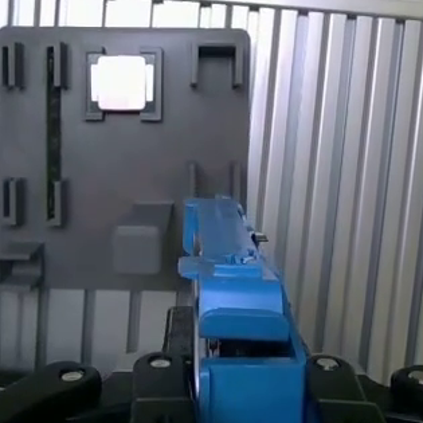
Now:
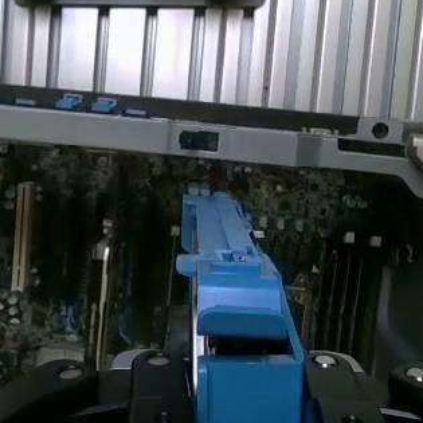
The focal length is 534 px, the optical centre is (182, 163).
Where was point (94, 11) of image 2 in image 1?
[78, 296]
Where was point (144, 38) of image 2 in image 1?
[127, 322]
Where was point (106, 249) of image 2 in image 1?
out of view
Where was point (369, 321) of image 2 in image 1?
out of view
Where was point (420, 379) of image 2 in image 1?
on the gripper
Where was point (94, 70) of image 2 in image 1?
[78, 353]
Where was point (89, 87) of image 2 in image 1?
hidden
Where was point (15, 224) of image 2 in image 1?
out of view
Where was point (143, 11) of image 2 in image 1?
[125, 296]
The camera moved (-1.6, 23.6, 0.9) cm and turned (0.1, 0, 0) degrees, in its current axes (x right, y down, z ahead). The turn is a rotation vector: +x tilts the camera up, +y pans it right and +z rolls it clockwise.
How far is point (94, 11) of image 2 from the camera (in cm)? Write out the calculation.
In image 1: (78, 296)
Lens distortion: small
Corrected for the turn = (78, 296) rotated by (-0.1, 0, 0) degrees = (78, 297)
Disparity in y = 297 - 11 = 286 px
Pixels from centre = 297 - 163 = 134 px
Depth = (focal length * move down - pixels from centre * move ahead) / disparity = (534 * 23.6 - 134 * 0.9) / 286 = (12602.4 - 120.6) / 286 = 12481.8 / 286 = 43.6 cm
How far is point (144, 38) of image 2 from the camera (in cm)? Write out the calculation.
In image 1: (127, 322)
Lens distortion: small
Corrected for the turn = (127, 322) rotated by (-0.1, 0, 0) degrees = (127, 323)
Disparity in y = 323 - 38 = 285 px
Pixels from centre = 323 - 163 = 160 px
Depth = (focal length * move down - pixels from centre * move ahead) / disparity = (534 * 23.6 - 160 * 0.9) / 285 = (12602.4 - 144) / 285 = 12458.4 / 285 = 43.7 cm
